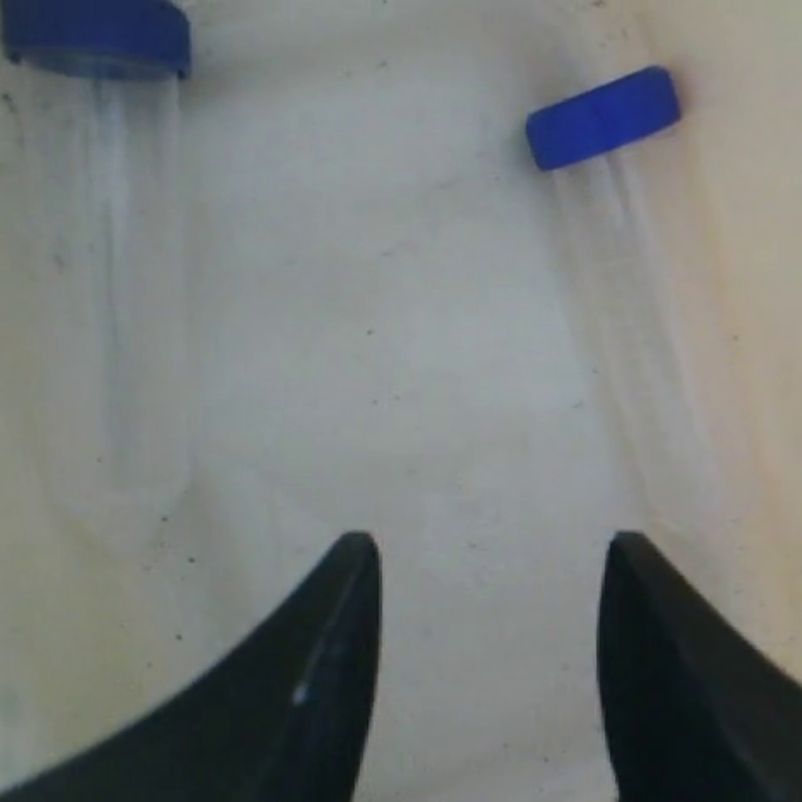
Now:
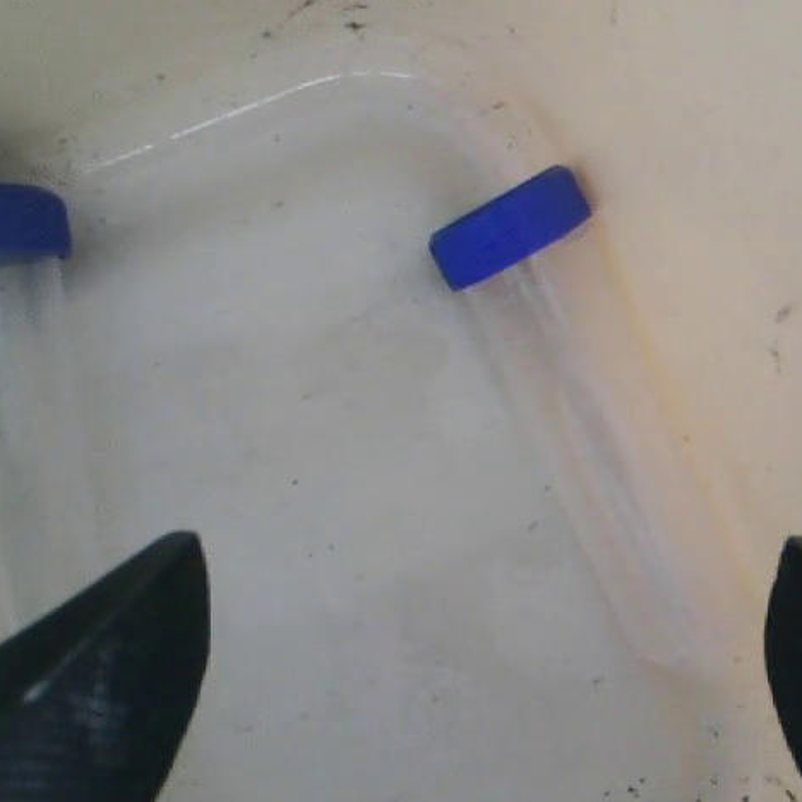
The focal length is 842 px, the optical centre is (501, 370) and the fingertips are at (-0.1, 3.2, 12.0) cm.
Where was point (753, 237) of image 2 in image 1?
out of view
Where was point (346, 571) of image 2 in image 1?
[406, 422]
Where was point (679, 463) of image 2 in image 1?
[725, 360]
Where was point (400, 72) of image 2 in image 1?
out of view
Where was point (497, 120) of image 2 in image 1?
[596, 17]
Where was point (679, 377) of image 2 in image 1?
[746, 276]
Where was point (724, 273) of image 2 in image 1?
out of view
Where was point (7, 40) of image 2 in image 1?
out of view
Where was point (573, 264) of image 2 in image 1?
[656, 162]
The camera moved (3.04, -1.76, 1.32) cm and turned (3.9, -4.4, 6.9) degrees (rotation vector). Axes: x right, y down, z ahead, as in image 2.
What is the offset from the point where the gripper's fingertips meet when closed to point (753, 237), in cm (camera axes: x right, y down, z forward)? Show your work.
In image 1: out of view, so can't triangulate
Depth by eye ≈ 12.3 cm
Right of the camera = (x - centre x) * depth / focal length = (753 - 501) * 12.3 / 842 = 3.7 cm
Down from the camera = (y - centre y) * depth / focal length = (237 - 370) * 12.3 / 842 = -1.9 cm
From the fingertips = (right, down, depth) - fingertips = (3.7, -1.9, 12.3) - (-0.1, 3.2, 12.0) = (3.8, -5.1, 0.3) cm
Between the fingers? no
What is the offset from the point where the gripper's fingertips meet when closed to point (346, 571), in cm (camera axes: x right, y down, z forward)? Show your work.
In image 1: (406, 422)
Lens distortion: small
Without the rotation = (406, 422) rotated by (-3.9, 4.4, -6.9) degrees = (481, 487)
Shift in x = 481 - 346 = 135 px
Pixels from centre = 481 - 501 = -20 px
Depth = (focal length * move right - pixels from centre * move ahead) / shift = (842 * 3.04 - (-20) * 1.32) / 135 = (2559.68 - (-26.4)) / 135 = 2586.08 / 135 = 19.2 cm
Right of the camera = (x - centre x) * depth / focal length = (346 - 501) * 19.2 / 842 = -3.5 cm
Down from the camera = (y - centre y) * depth / focal length = (571 - 370) * 19.2 / 842 = 4.6 cm
From the fingertips = (right, down, depth) - fingertips = (-3.5, 4.6, 19.2) - (-0.1, 3.2, 12.0) = (-3.4, 1.4, 7.2) cm
Between the fingers? no
